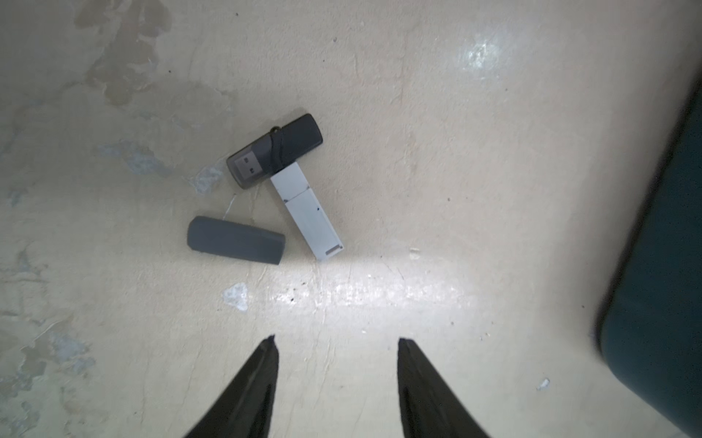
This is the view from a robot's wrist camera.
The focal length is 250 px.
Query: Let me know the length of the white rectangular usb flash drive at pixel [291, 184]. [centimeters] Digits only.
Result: 5.5
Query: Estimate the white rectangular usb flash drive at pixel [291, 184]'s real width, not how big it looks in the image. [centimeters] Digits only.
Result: 1.7
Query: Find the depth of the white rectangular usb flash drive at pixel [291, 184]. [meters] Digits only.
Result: 0.139
